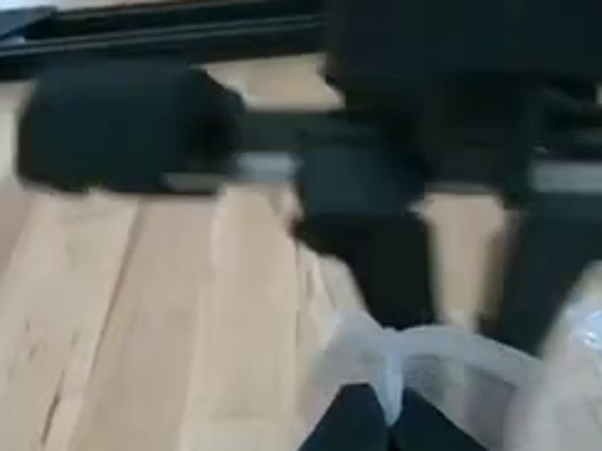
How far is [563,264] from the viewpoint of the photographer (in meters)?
0.163

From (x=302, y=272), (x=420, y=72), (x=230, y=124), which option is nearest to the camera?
(x=420, y=72)

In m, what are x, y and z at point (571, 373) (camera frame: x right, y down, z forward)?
(0.108, 0.059, 0.313)

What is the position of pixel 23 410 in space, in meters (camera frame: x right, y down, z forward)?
(-0.115, 0.077, 0.328)

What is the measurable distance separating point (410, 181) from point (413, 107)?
20mm

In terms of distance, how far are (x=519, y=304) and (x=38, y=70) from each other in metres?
0.495

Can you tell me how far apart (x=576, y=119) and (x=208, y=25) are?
46.5cm

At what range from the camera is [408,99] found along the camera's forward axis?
14.9cm

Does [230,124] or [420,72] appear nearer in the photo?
[420,72]

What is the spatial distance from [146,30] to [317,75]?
0.142 metres

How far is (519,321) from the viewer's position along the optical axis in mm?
168

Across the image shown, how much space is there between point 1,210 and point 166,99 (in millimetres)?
312

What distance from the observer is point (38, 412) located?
326mm

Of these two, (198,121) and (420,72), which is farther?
(198,121)

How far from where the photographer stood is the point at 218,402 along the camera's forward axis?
0.320 meters

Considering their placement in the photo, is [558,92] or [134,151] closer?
[558,92]

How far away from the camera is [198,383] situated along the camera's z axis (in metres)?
0.330

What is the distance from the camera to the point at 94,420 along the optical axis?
320 mm

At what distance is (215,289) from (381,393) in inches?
11.03

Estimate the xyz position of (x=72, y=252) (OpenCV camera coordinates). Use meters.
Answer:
(-0.117, 0.014, 0.412)

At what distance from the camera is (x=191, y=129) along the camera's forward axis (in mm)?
175

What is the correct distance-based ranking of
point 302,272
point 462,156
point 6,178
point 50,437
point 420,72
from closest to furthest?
point 420,72
point 462,156
point 50,437
point 302,272
point 6,178

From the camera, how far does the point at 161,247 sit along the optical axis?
40.8 cm
